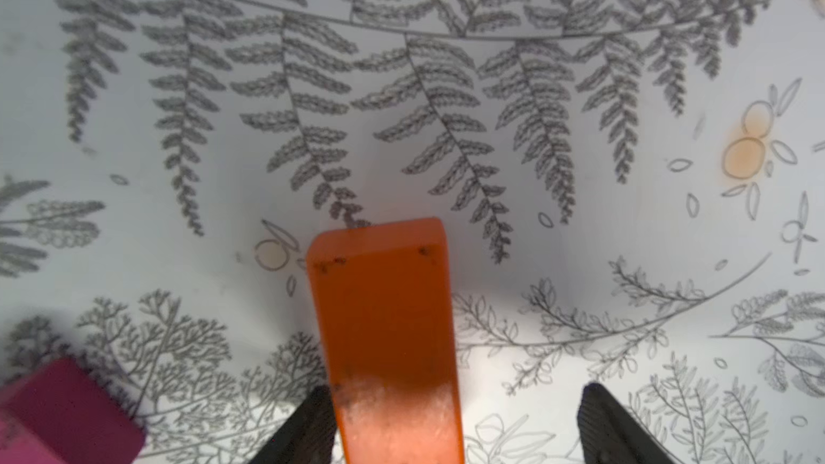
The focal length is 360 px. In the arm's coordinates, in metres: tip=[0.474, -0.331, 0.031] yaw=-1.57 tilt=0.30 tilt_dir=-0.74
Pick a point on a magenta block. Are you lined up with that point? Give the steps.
Magenta block: at (36, 451)
Where the gripper would land: (453, 401)
Gap right in the image ~ -0.087 m
Gap up in the image ~ 0.007 m, ignoring height (the point only appears below the landing spot because of the viewpoint)
Image right, in the arm's axes = (cos(yaw), sin(yaw)) = (cos(-1.57), sin(-1.57)) = (0.001, -1.000)
Image up, in the arm's axes = (-sin(yaw), cos(yaw)) = (1.000, 0.001)
Move = gap right * image right + gap up * image up = -0.087 * (0.001, -1.000) + 0.007 * (1.000, 0.001) = (0.007, 0.087) m
New position = tip + move = (0.474, -0.331) + (0.007, 0.087) = (0.481, -0.244) m
Distance to move = sqrt(0.007**2 + 0.087**2) = 0.087 m
Lined up (within 0.02 m)? 0.087 >= 0.02, so no
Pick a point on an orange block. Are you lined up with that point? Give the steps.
Orange block: at (378, 271)
Where the gripper would land: (453, 401)
Gap right in the image ~ -0.017 m
Gap up in the image ~ 0.040 m
Image right, in the arm's axes = (cos(yaw), sin(yaw)) = (cos(-1.57), sin(-1.57)) = (0.001, -1.000)
Image up, in the arm's axes = (-sin(yaw), cos(yaw)) = (1.000, 0.001)
Move = gap right * image right + gap up * image up = -0.017 * (0.001, -1.000) + 0.040 * (1.000, 0.001) = (0.040, 0.017) m
New position = tip + move = (0.474, -0.331) + (0.040, 0.017) = (0.514, -0.314) m
Distance to move = sqrt(0.040**2 + 0.017**2) = 0.043 m
Lined up (within 0.02 m)? 0.043 >= 0.02, so no
